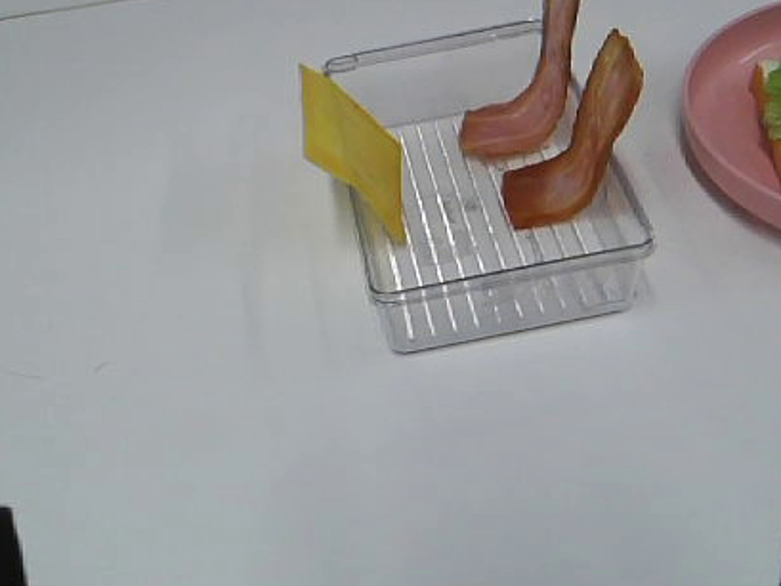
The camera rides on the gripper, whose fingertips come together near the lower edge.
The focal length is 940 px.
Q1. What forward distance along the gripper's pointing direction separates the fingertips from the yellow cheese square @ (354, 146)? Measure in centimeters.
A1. 38.7

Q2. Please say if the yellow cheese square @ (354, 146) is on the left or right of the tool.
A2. left

